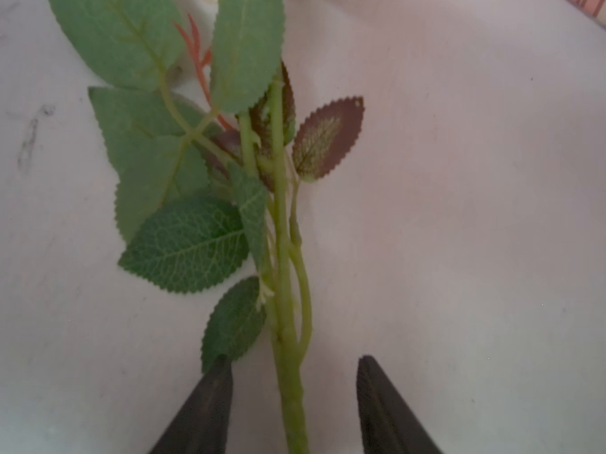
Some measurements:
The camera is 109 millimetres above the table.
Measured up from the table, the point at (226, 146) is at 18 millimetres.
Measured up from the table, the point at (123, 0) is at 17 millimetres.
